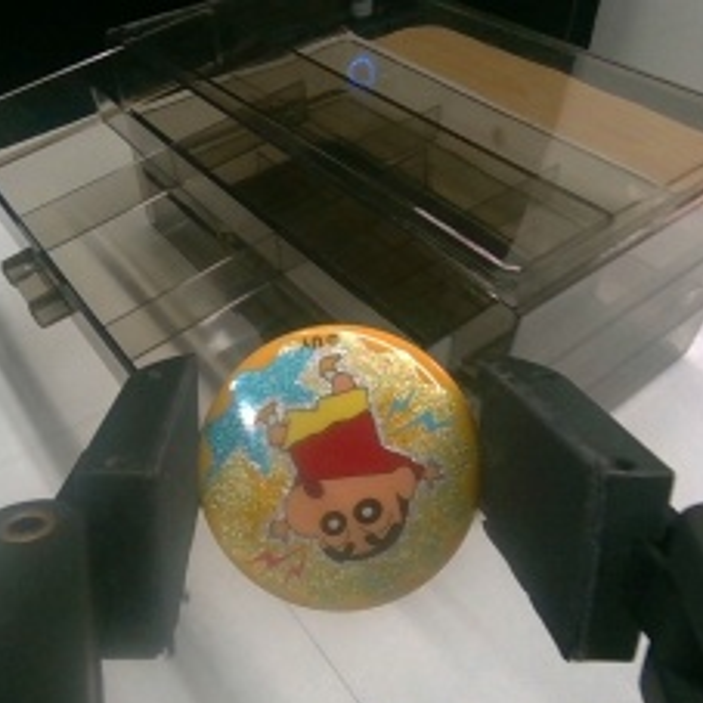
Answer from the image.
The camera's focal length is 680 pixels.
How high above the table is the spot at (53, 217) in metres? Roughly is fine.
~0.08 m

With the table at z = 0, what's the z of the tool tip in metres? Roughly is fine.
~0.13 m

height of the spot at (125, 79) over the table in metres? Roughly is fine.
~0.08 m

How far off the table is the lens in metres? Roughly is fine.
~0.22 m

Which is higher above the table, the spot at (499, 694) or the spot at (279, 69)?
the spot at (279, 69)

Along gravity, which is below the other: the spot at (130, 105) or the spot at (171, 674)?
the spot at (171, 674)

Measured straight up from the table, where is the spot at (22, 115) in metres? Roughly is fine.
~0.08 m

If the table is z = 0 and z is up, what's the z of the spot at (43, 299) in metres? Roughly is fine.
~0.08 m

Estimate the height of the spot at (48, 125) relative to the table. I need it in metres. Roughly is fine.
~0.08 m

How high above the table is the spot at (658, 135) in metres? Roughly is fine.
~0.09 m

